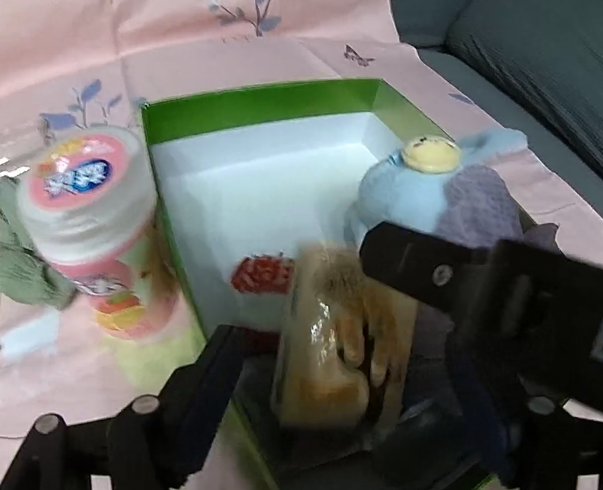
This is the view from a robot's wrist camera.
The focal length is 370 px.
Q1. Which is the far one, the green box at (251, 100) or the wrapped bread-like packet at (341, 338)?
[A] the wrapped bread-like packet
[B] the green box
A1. [B] the green box

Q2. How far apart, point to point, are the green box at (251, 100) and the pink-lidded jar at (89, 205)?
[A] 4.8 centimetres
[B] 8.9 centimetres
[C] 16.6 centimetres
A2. [C] 16.6 centimetres

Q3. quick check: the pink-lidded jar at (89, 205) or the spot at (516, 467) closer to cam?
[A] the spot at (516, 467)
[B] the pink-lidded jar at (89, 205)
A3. [A] the spot at (516, 467)

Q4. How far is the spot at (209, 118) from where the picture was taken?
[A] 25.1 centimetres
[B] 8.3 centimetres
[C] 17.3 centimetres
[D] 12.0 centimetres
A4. [A] 25.1 centimetres

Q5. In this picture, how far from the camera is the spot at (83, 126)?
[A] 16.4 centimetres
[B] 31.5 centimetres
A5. [B] 31.5 centimetres

